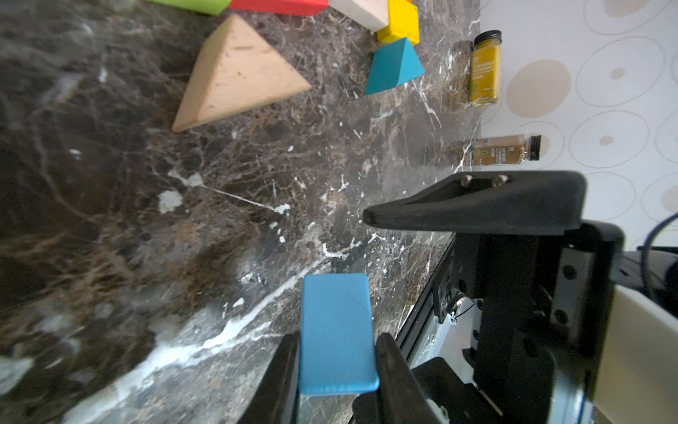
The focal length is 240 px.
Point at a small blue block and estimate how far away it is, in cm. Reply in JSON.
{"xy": [337, 363], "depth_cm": 8.2}
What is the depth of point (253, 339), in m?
0.13
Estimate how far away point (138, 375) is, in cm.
9.3
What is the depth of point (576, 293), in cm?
10.2
